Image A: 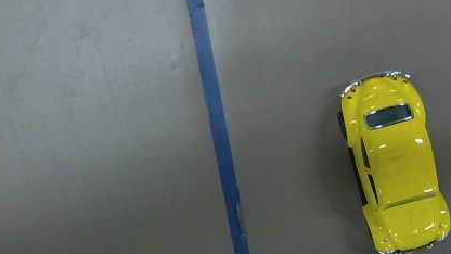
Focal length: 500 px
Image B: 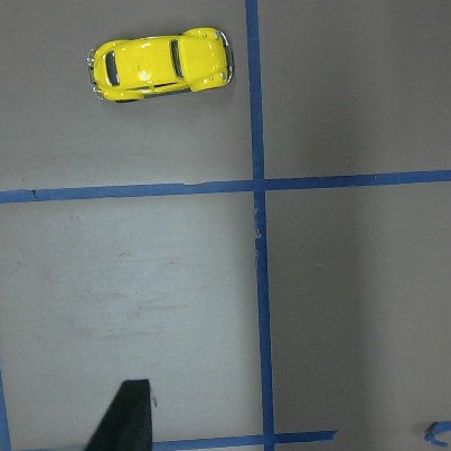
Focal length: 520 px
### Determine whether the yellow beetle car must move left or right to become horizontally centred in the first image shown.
left

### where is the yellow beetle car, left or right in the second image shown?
left

